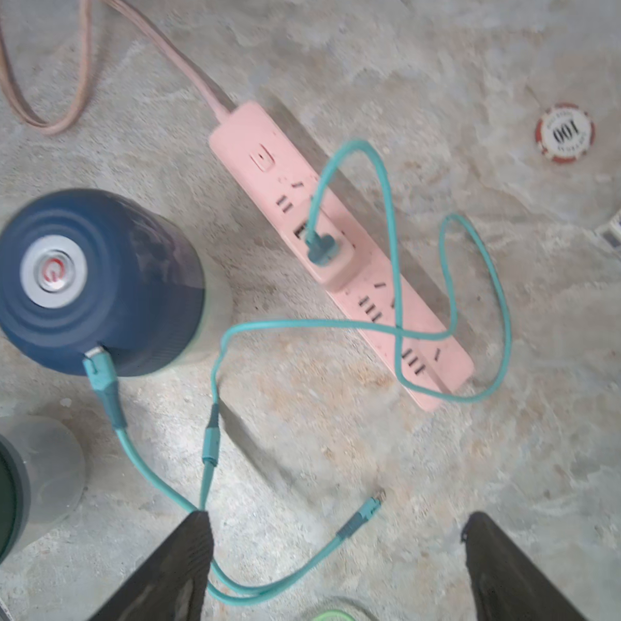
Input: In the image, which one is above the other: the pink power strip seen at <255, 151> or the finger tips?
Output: the pink power strip seen at <255, 151>
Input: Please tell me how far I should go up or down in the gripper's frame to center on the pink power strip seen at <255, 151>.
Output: 3.3 in up
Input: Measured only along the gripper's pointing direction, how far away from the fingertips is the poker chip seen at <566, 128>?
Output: 9.1 in
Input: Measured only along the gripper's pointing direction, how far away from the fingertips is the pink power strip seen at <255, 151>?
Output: 8.0 in
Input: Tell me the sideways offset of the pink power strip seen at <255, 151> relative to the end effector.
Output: 2.3 in to the left
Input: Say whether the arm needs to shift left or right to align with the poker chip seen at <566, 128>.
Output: right
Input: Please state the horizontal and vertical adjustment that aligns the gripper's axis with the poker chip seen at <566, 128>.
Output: 6.6 in to the right, 3.8 in up
